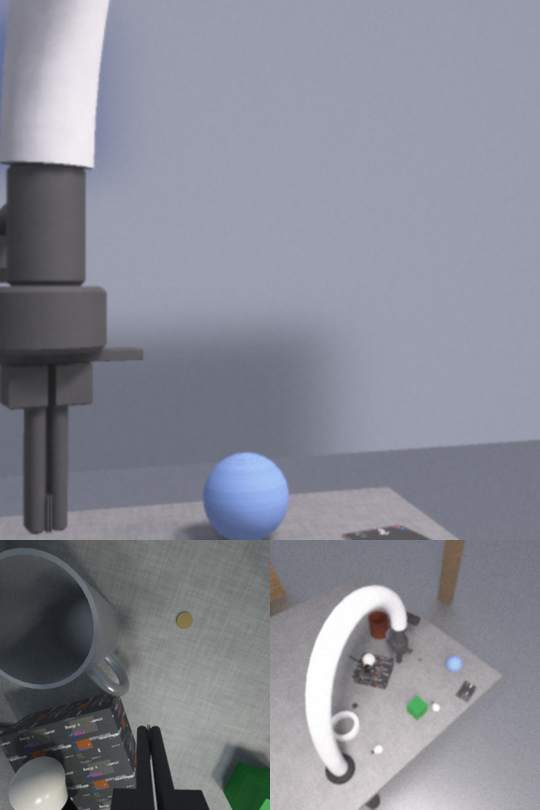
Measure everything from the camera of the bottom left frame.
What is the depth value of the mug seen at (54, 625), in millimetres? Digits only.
190
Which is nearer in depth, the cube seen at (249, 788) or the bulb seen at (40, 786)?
bulb
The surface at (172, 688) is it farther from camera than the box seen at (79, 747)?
Yes.
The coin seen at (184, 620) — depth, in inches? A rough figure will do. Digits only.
8
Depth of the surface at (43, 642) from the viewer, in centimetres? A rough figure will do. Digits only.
17
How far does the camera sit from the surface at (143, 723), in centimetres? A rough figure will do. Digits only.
23
